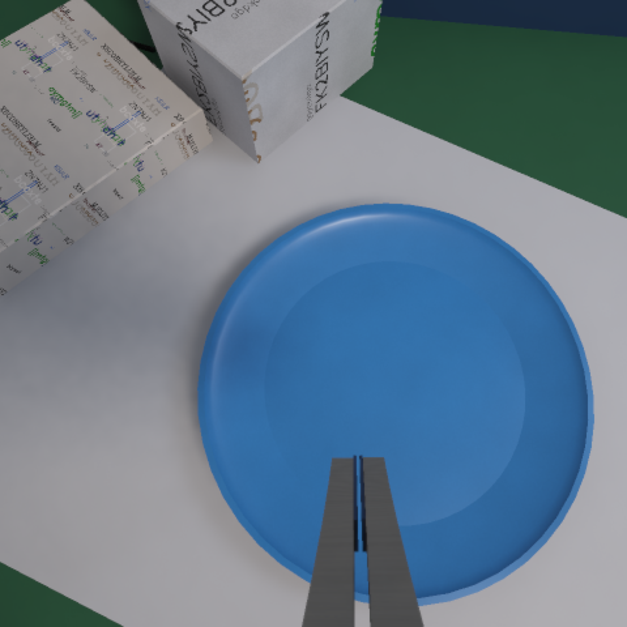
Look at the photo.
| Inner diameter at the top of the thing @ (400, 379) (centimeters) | 16.4 |
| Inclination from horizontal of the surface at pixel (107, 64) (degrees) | 0 |
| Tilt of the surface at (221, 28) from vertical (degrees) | 90 |
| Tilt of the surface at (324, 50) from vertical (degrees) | 0 |
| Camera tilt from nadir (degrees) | 17 |
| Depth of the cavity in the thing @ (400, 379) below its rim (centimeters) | 0.9 |
